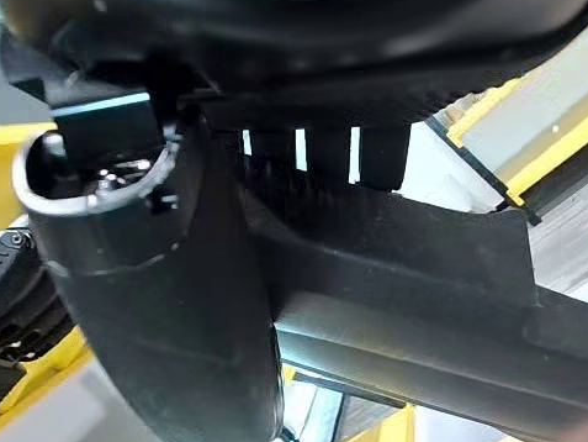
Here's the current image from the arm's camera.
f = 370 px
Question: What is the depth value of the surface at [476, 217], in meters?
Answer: Its depth is about 0.097 meters.

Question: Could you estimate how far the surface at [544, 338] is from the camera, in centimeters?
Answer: 8.0 centimeters, roughly.

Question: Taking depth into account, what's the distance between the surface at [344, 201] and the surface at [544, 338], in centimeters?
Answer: It's about 5.1 centimeters.

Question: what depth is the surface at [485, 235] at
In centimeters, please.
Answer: It's 9.3 centimeters away.

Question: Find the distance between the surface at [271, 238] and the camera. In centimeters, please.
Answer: Roughly 7.7 centimeters.

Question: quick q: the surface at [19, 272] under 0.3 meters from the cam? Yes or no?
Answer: Yes.

